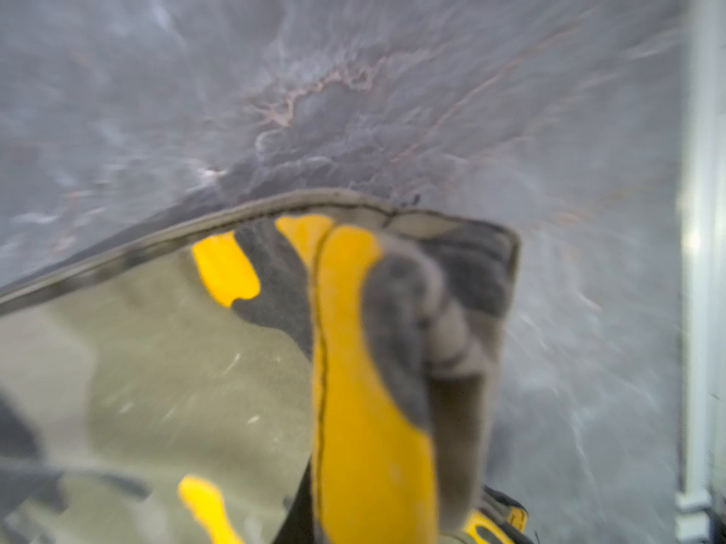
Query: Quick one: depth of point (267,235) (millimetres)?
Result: approx. 94 mm
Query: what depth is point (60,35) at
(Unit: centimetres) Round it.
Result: approx. 8 cm
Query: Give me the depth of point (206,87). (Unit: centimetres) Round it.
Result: approx. 8 cm
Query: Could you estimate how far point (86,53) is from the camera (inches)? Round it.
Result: approx. 3 in
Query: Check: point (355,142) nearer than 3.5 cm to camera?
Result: no
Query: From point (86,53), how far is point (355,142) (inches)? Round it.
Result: approx. 3 in
